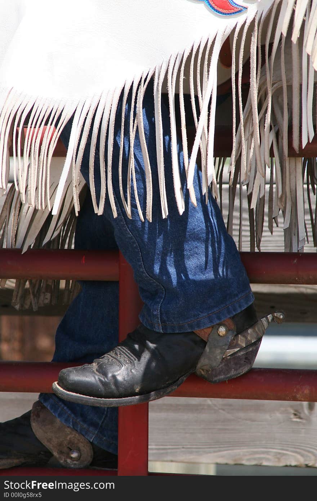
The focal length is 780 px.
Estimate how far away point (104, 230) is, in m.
1.37
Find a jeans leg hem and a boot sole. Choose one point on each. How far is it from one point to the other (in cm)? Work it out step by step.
Jeans leg hem: at (202, 317), depth ≈ 108.9 cm
Boot sole: at (116, 400), depth ≈ 108.7 cm
Difference in the image plane ≈ 16.7 cm
Depth difference = 108.9 - 108.7 = 0.2 cm
Total distance = √(difference in the image plane² + depth difference²) = √(16.7² + 0.2²) = 16.7 cm
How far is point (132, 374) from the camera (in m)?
1.09
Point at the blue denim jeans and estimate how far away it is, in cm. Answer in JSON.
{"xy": [160, 264], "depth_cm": 108.3}
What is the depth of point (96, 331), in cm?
136.6
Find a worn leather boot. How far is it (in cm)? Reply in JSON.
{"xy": [165, 363], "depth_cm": 109.6}
